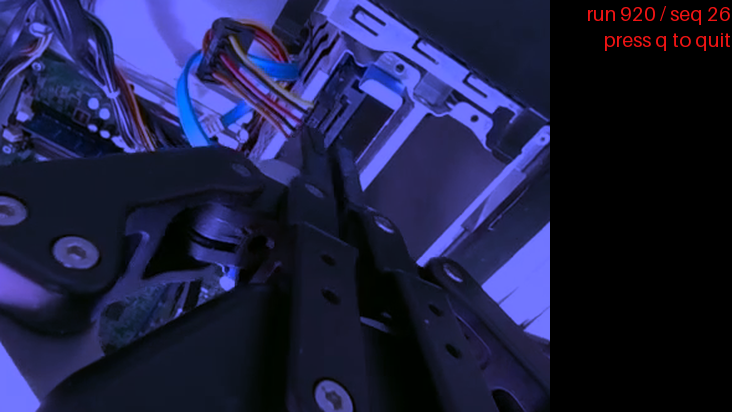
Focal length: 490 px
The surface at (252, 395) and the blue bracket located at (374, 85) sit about thirteen centimetres from each other.
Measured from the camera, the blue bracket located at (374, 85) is eighteen centimetres away.
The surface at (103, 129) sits thirty-four centimetres from the camera.
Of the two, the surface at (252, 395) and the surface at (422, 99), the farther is the surface at (422, 99).
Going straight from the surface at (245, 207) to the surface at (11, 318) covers five centimetres.
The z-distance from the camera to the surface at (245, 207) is eleven centimetres.
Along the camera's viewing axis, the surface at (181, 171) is ten centimetres out.
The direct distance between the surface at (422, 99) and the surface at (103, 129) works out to twenty-three centimetres.
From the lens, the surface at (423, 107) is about eighteen centimetres away.
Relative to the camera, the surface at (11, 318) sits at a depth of seven centimetres.
